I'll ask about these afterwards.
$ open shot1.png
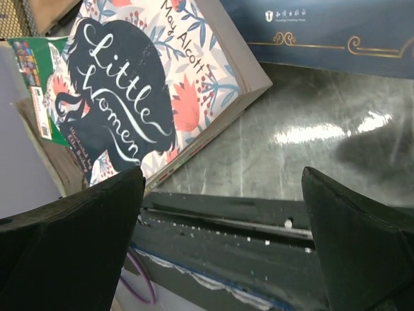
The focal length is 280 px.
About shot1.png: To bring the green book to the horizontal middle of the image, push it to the right.
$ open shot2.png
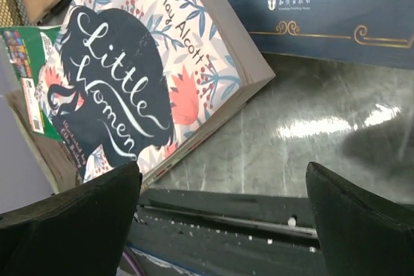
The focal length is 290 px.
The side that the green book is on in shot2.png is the left.
